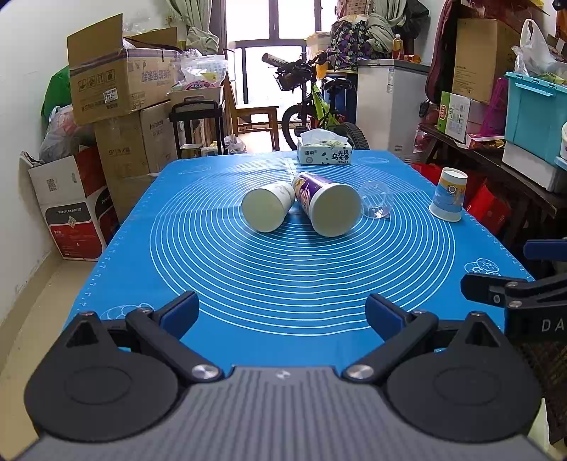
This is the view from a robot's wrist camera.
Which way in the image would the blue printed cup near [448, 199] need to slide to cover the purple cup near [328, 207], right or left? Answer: Left
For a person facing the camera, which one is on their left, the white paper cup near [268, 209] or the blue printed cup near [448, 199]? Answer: The blue printed cup
